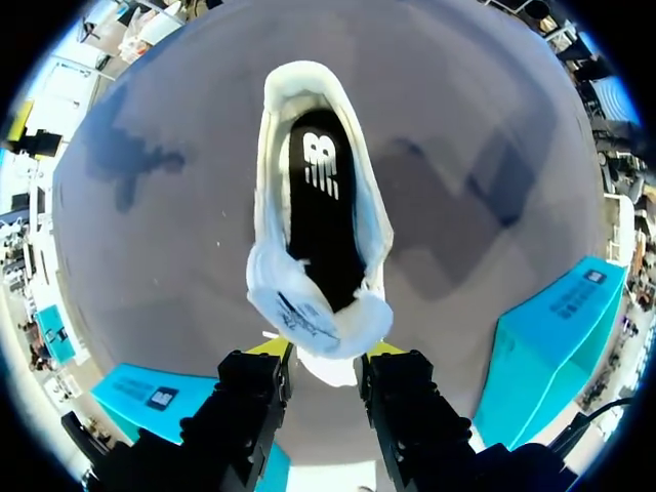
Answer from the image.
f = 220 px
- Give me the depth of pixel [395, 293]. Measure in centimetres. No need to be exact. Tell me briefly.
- Measured from the camera, pixel [395, 293] is 23 cm away.
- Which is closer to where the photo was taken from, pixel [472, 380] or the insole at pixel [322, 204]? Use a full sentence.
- Out of pixel [472, 380] and the insole at pixel [322, 204], closest to the camera is the insole at pixel [322, 204].
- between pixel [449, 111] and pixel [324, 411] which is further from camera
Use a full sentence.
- Of pixel [449, 111] and pixel [324, 411], the more distant from the viewpoint is pixel [324, 411].
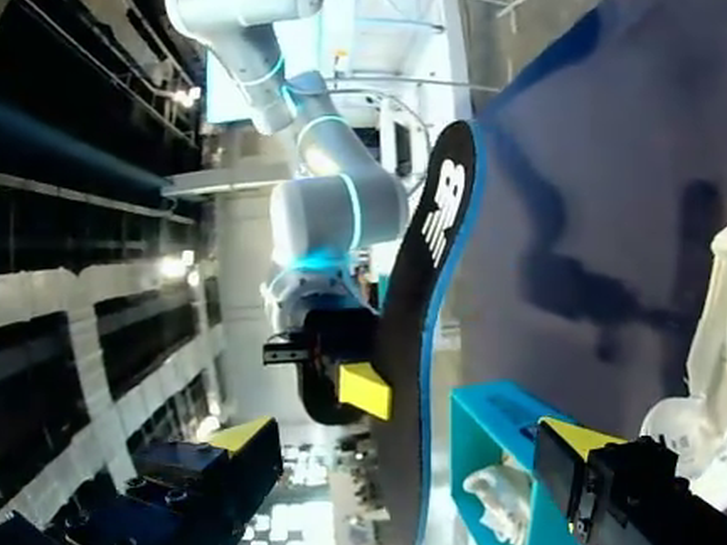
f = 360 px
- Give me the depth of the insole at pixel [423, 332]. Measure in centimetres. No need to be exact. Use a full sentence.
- Measured from the camera, the insole at pixel [423, 332] is 16 cm away.
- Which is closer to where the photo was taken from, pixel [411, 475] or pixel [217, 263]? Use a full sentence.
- Out of pixel [411, 475] and pixel [217, 263], closest to the camera is pixel [411, 475].
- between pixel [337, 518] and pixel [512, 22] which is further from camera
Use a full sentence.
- Of pixel [337, 518] and pixel [512, 22], the more distant from the viewpoint is pixel [337, 518].
